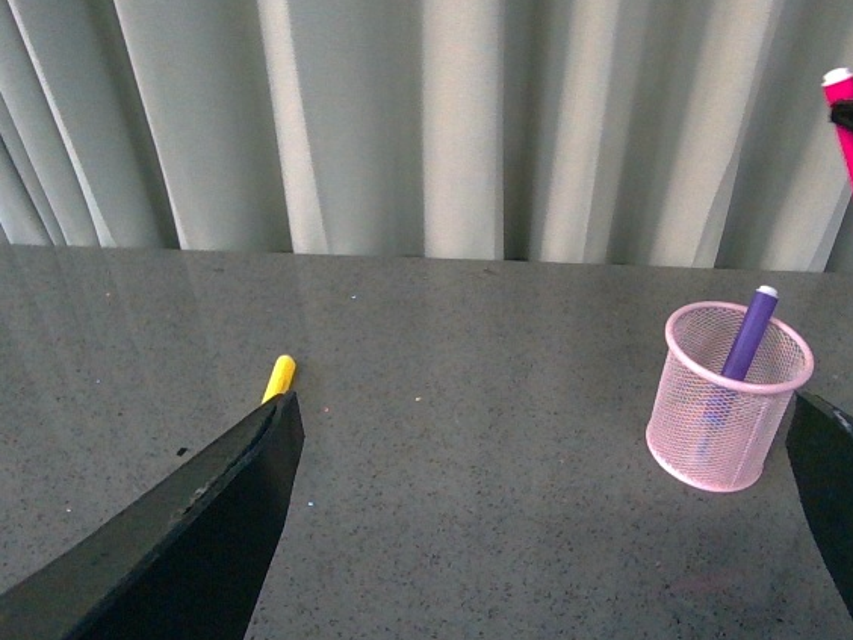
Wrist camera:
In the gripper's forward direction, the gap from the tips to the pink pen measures 0.179 m.
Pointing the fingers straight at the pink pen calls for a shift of 0.138 m right and 0.021 m up.
